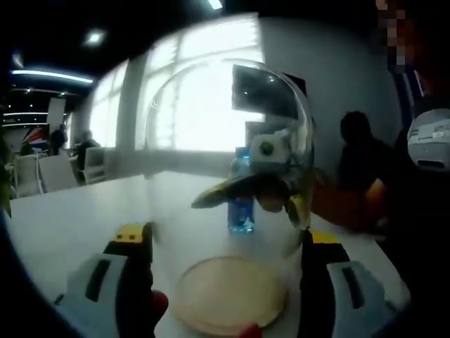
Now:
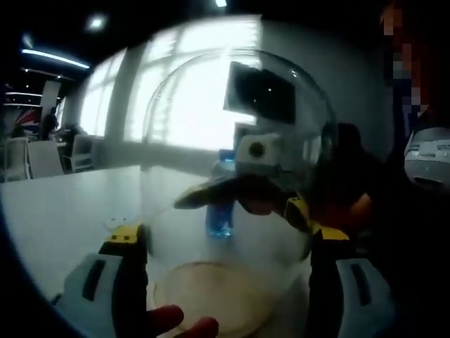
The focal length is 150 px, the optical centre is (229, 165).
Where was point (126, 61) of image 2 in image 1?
[129, 72]
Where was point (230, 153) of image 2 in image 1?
[246, 150]
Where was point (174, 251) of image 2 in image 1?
[197, 249]
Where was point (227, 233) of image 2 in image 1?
[249, 228]
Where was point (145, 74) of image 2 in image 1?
[150, 83]
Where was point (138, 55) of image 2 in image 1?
[140, 65]
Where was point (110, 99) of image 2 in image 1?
[117, 110]
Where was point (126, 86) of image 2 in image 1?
[133, 97]
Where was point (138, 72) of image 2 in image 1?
[143, 82]
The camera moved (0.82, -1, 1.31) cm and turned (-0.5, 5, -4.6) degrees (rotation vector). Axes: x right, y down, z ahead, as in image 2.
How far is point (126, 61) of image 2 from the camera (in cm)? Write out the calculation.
In image 1: (129, 72)
Lens distortion: too large to triangulate
Depth ~ 166.5 cm
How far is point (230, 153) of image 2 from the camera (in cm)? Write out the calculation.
In image 1: (246, 150)
Lens distortion: small
Corrected for the turn = (246, 150) rotated by (0.5, -5, 4.6) degrees = (234, 150)
Disparity in x = 234 - 230 = 4 px, too small to triangulate
Depth ~ 33.3 cm
